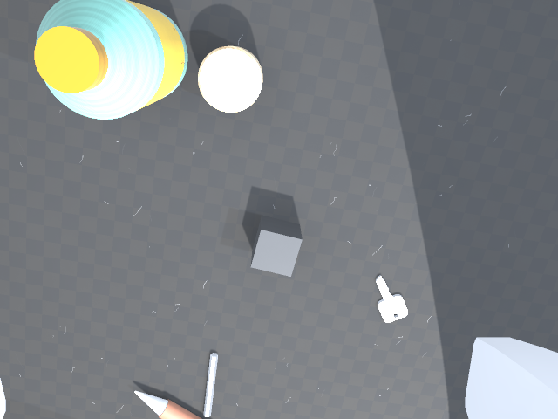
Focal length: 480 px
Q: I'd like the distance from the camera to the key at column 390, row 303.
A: 421 millimetres
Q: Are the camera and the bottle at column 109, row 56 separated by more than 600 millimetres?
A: no
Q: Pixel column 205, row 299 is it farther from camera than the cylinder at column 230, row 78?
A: yes
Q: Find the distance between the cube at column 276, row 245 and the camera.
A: 369 millimetres
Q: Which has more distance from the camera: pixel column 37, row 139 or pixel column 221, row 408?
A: pixel column 221, row 408
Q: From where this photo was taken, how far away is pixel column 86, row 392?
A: 452 millimetres
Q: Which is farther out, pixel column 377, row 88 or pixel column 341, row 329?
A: pixel column 341, row 329
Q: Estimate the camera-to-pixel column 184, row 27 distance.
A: 348 millimetres
